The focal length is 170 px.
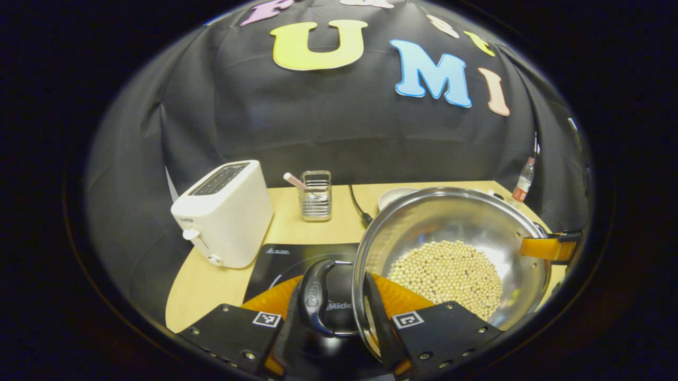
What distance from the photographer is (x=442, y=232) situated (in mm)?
212

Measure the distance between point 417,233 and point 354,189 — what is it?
37.8 cm

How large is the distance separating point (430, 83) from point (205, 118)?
0.83m

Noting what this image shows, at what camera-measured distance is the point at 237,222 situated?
261mm

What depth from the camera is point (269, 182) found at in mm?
594

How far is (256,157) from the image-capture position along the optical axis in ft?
1.75

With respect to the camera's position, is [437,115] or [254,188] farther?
[437,115]

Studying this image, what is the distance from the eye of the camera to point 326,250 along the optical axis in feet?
0.85

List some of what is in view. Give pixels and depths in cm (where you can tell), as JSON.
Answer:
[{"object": "black cable", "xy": [366, 219]}, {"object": "wire holder", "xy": [315, 196]}, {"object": "black induction cooktop", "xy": [297, 262], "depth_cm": 24.2}]

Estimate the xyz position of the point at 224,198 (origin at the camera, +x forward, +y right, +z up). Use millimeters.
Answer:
(230, -185, -7)

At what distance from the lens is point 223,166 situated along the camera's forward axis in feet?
1.14

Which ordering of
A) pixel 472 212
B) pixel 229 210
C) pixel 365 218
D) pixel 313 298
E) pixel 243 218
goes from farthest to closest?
pixel 365 218, pixel 243 218, pixel 229 210, pixel 472 212, pixel 313 298

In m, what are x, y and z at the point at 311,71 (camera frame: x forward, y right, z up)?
(0.393, -0.085, 0.436)

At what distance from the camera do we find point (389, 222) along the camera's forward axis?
0.590 ft

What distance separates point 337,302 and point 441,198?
20.8cm

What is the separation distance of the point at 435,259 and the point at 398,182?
507 mm

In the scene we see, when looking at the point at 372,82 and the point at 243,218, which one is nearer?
the point at 243,218

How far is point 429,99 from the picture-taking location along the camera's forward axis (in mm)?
467
